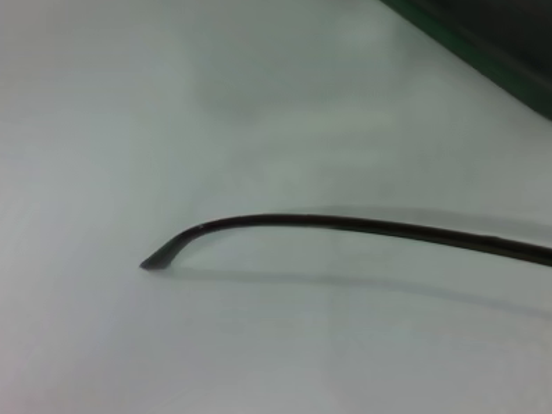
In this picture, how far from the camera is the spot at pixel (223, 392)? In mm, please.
I'd say 245 mm.
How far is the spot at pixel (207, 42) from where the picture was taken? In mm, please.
Around 267 mm.
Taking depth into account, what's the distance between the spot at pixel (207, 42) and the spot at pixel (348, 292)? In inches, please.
I get 3.6 in.
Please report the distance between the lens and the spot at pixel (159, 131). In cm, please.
Looks like 26.5 cm.
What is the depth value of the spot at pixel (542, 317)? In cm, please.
I'd estimate 22.9 cm.
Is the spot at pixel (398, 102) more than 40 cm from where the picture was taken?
no
